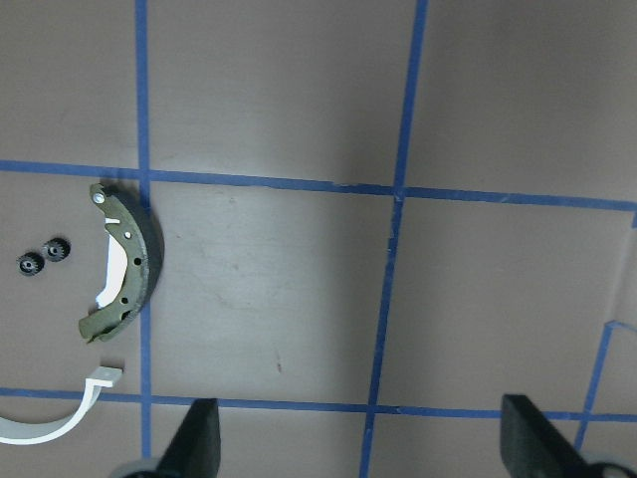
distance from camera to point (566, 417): 51 cm
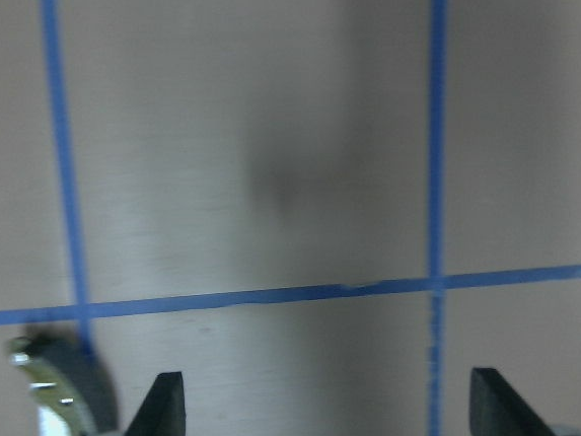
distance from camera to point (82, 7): 28 cm
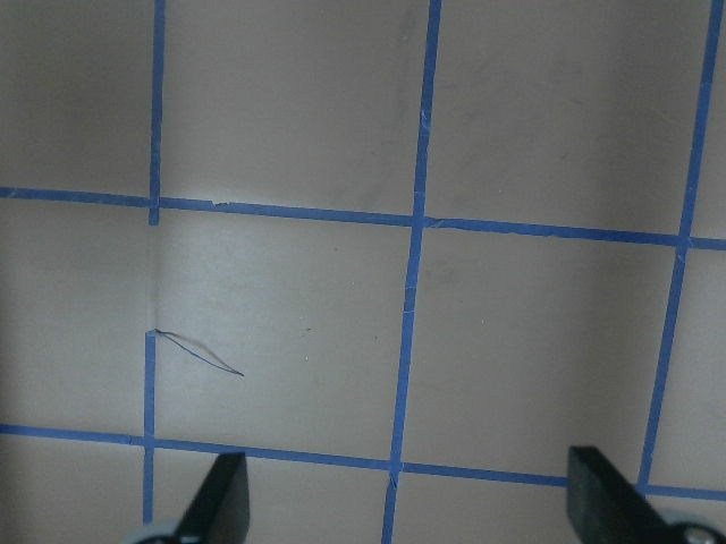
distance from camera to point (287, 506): 53 cm
